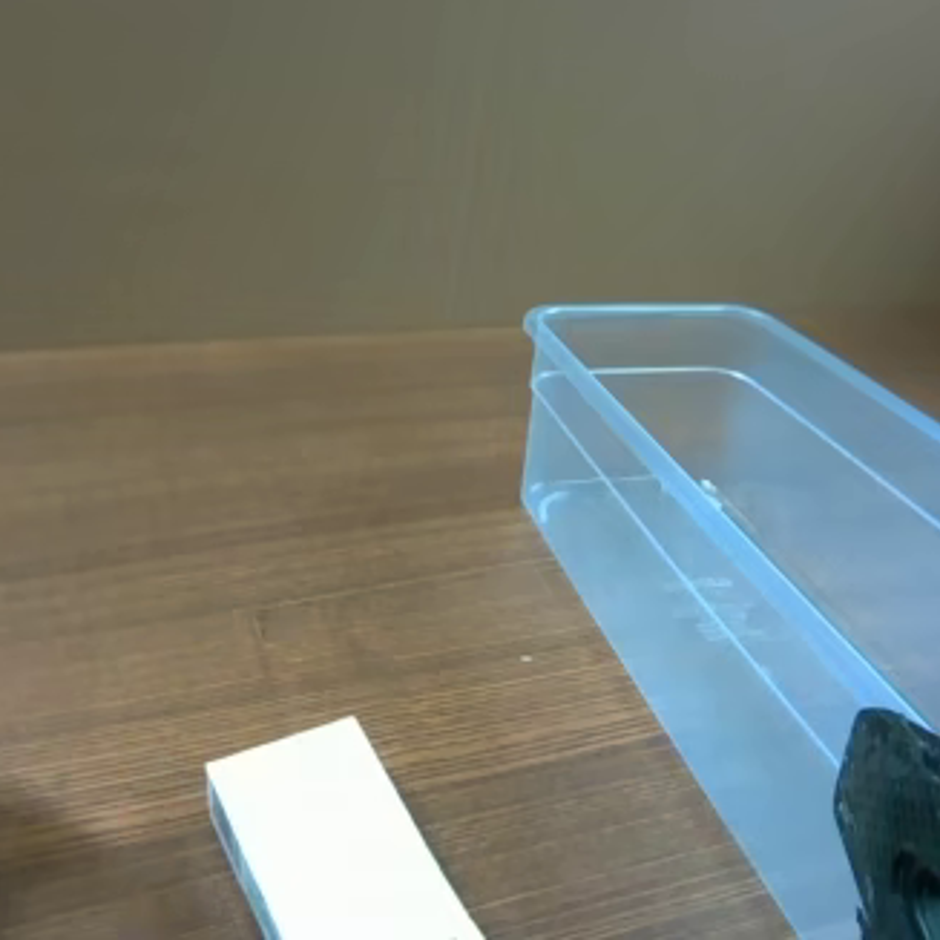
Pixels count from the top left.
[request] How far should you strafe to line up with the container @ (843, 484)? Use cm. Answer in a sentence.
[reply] I need to move sideways to line up with the container @ (843, 484), and the move is 19.9 centimetres to the right.
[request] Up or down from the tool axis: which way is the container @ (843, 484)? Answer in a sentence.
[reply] In the tool frame, pointing straight at the container @ (843, 484) requires the gripper to move down.
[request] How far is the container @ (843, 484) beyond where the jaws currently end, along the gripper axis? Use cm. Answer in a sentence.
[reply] The axial distance from the jaws to the container @ (843, 484) is 29.0 centimetres.
